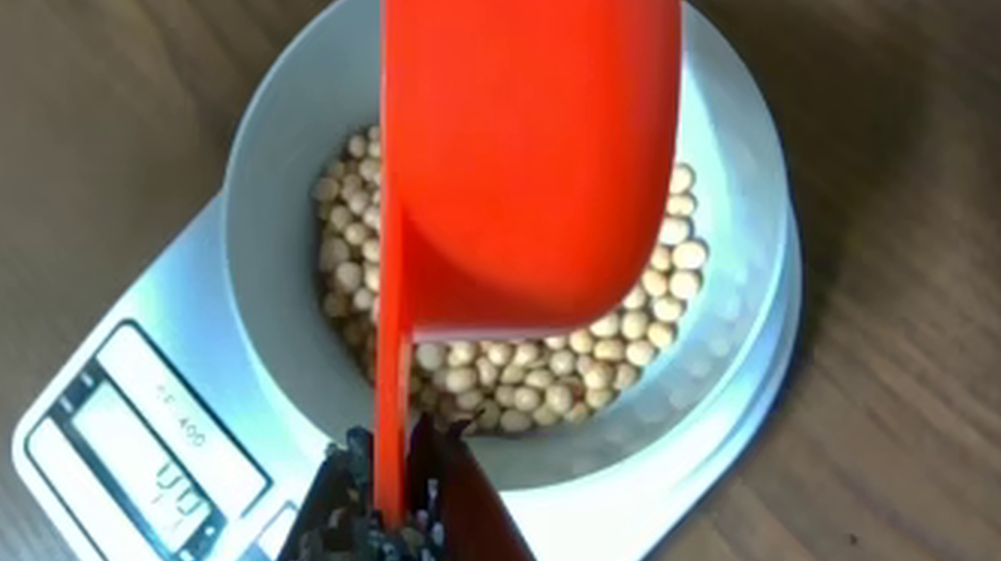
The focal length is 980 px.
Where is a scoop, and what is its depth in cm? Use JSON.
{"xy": [532, 31], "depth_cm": 8.9}
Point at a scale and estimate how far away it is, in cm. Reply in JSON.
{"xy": [170, 453], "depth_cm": 28.1}
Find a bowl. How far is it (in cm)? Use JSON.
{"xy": [315, 98], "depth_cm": 23.9}
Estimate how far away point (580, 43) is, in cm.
9.0
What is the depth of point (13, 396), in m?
0.320
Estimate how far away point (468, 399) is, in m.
0.230
